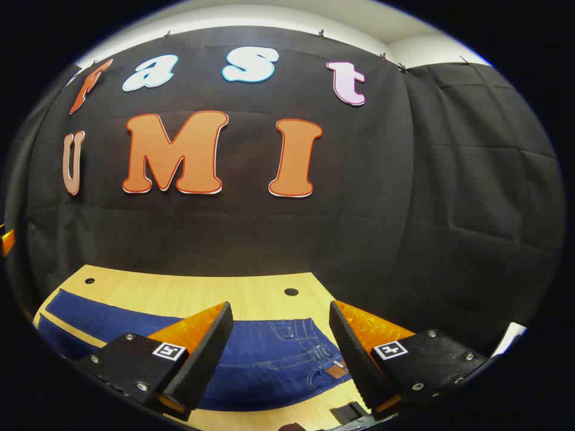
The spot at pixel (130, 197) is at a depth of 461 millimeters.
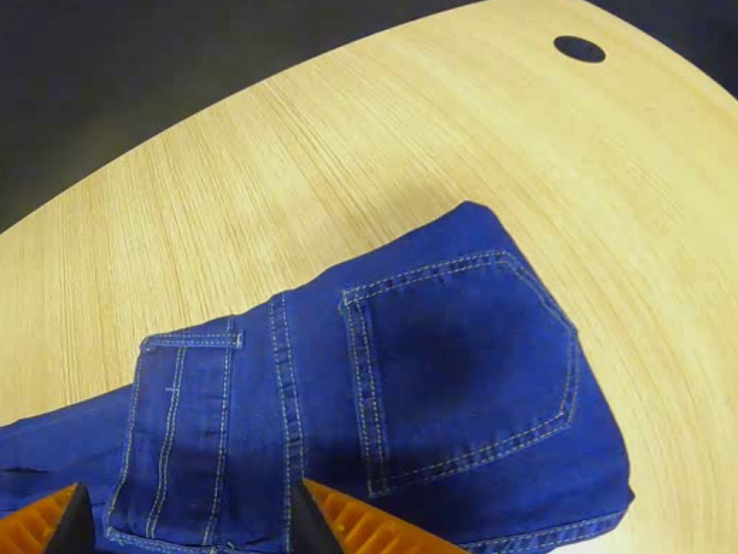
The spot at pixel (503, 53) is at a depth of 369 millimeters.
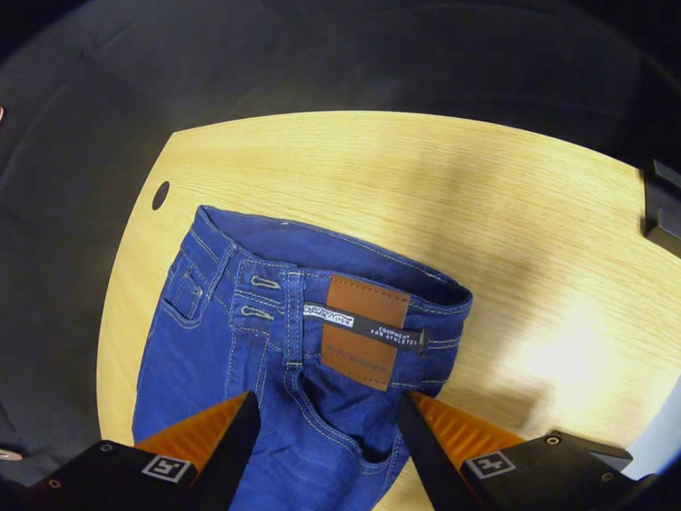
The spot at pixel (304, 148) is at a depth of 251 millimeters.
